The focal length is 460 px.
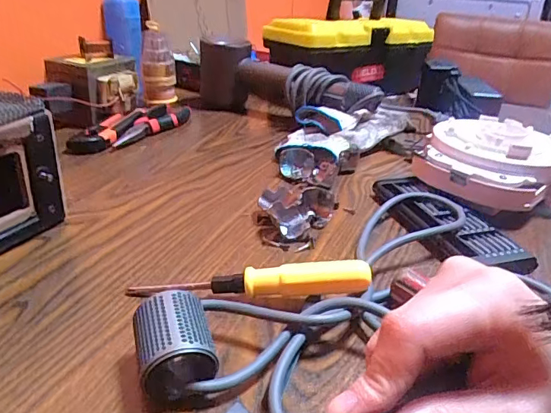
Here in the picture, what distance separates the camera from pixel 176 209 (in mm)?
426

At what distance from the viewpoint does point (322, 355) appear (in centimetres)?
27.3

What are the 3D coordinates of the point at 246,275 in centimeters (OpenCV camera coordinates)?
(-1.9, 4.5, 30.0)

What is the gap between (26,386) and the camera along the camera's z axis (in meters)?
0.245

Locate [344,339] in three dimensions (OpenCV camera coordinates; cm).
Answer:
(4.3, 8.4, 28.6)

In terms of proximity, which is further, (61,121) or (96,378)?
(61,121)

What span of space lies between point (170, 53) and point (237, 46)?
0.099m

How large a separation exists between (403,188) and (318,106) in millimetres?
204

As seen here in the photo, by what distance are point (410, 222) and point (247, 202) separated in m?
0.154

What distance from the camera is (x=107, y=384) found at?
0.248 metres

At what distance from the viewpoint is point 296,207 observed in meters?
0.402

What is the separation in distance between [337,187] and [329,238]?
4.15 inches

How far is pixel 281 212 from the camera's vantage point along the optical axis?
0.400 m

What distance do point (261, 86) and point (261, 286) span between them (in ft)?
1.535

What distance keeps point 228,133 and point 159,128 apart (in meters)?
0.087

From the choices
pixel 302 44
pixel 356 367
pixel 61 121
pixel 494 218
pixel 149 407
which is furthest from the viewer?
pixel 302 44

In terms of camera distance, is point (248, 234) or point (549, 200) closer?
point (248, 234)

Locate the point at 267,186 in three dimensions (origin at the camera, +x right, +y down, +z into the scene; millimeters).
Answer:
(-9, -21, 485)

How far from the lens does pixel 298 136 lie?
0.578m

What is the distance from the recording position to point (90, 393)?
243 mm

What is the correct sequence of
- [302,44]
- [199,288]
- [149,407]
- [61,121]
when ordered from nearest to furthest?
1. [149,407]
2. [199,288]
3. [61,121]
4. [302,44]

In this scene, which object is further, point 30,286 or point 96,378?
point 30,286

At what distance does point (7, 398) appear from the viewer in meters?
0.237
